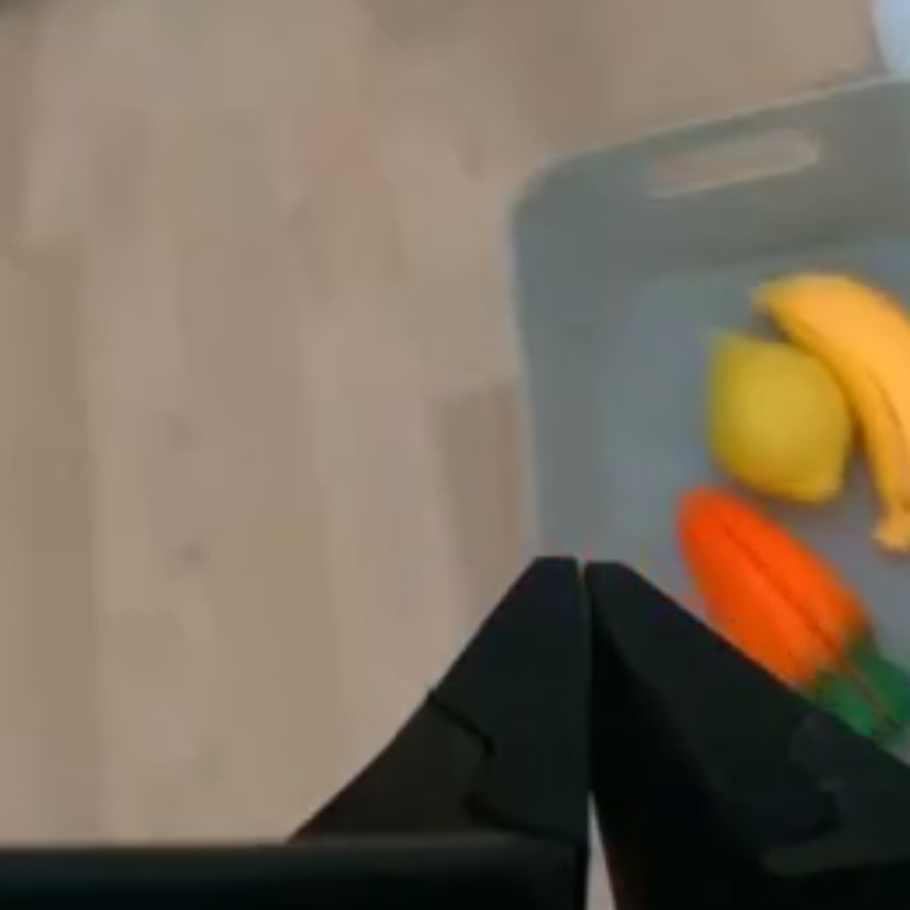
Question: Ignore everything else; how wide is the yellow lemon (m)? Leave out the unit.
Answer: 0.04

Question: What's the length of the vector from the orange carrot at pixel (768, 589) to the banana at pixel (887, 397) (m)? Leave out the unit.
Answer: 0.06

